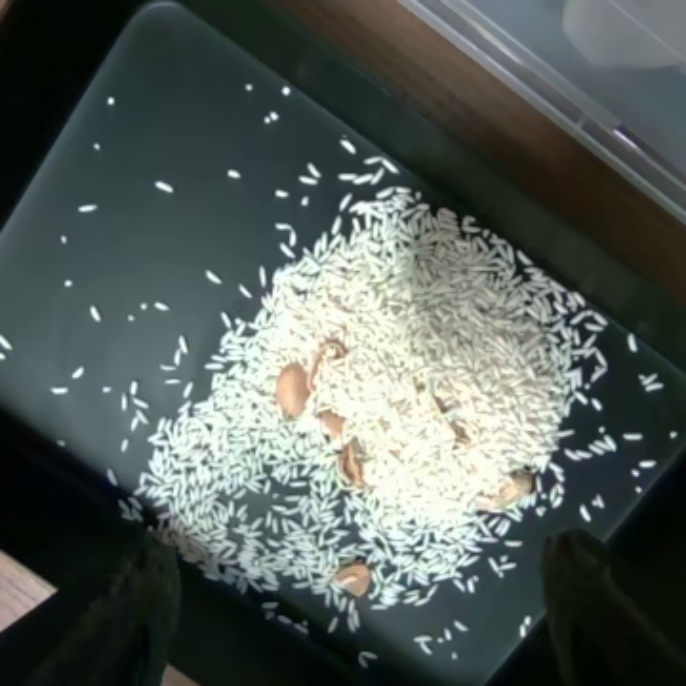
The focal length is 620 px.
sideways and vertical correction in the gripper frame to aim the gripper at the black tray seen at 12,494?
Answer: Left: 11.9 cm, down: 7.0 cm
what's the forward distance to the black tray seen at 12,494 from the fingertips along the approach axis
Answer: 9.9 cm
